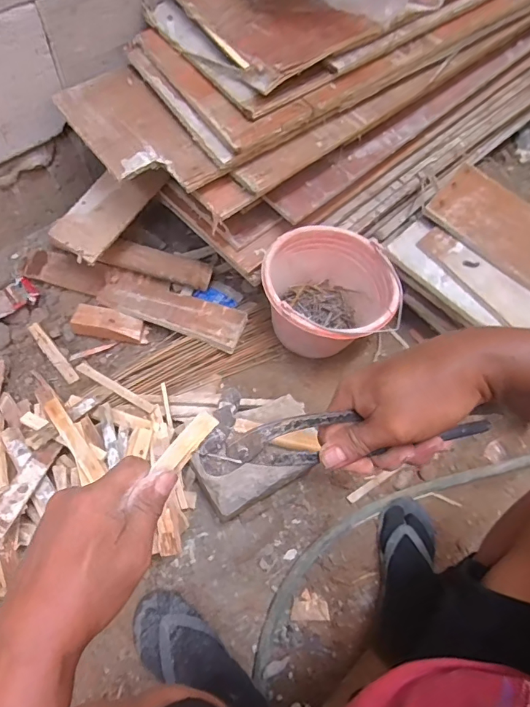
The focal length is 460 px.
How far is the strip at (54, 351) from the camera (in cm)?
90.3
